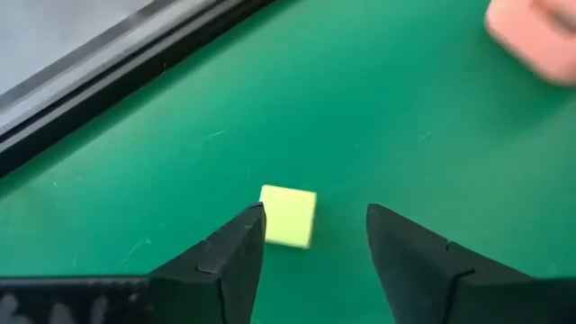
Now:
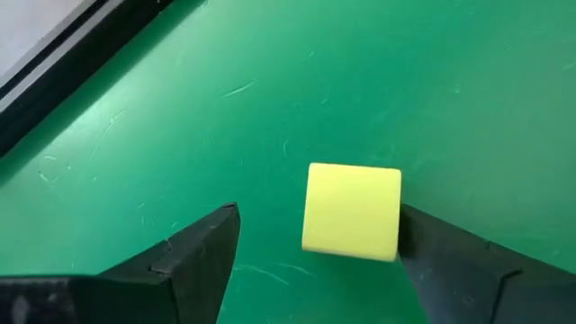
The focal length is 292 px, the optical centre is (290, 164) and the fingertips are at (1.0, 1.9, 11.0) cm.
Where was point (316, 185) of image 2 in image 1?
[264, 199]
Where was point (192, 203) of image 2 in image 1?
[177, 211]
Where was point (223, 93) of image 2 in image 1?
[205, 134]
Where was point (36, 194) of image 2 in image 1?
[48, 198]
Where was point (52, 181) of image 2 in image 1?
[63, 188]
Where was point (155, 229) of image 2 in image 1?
[146, 228]
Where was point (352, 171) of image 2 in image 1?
[288, 191]
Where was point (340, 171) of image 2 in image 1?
[281, 191]
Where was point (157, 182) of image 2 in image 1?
[151, 194]
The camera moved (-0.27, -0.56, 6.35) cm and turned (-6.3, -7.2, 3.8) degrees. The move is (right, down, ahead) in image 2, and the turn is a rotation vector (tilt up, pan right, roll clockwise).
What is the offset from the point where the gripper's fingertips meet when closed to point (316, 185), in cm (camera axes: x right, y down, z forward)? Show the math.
In image 1: (264, 199)
Lens distortion: small
Without the rotation = (264, 199) rotated by (6.3, 7.2, -3.8) degrees = (302, 167)
Parallax in y = 167 - 185 = -18 px
Pixels from centre = 167 - 164 = 3 px
Depth = (focal length * move down - pixels from centre * move ahead) / parallax = (292 * (-0.56) - 3 * 6.35) / (-18) = (-163.52 - 19.05) / (-18) = -182.57 / (-18) = 10.1 cm
Right of the camera = (x - centre x) * depth / focal length = (316 - 290) * 10.1 / 292 = 0.9 cm
Down from the camera = (y - centre y) * depth / focal length = (185 - 164) * 10.1 / 292 = 0.7 cm
Offset = (right, down, depth) - fingertips = (0.9, 0.7, 10.1) - (1.0, 1.9, 11.0) = (-0.1, -1.2, -0.9) cm
Between the fingers? maybe
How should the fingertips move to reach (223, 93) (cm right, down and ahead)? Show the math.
In image 1: (205, 134)
Lens distortion: small
Without the rotation = (205, 134) rotated by (6.3, 7.2, -3.8) degrees = (240, 107)
Parallax in x = 240 - 223 = 17 px
Pixels from centre = 240 - 290 = -50 px
Depth = (focal length * move right - pixels from centre * move ahead) / parallax = (292 * (-0.27) - (-50) * 6.35) / 17 = (-78.84 - (-317.5)) / 17 = 238.66 / 17 = 14.0 cm
Right of the camera = (x - centre x) * depth / focal length = (223 - 290) * 14.0 / 292 = -3.2 cm
Down from the camera = (y - centre y) * depth / focal length = (93 - 164) * 14.0 / 292 = -3.4 cm
Offset = (right, down, depth) - fingertips = (-3.2, -3.4, 14.0) - (1.0, 1.9, 11.0) = (-4.2, -5.3, 3.0) cm
Between the fingers? no
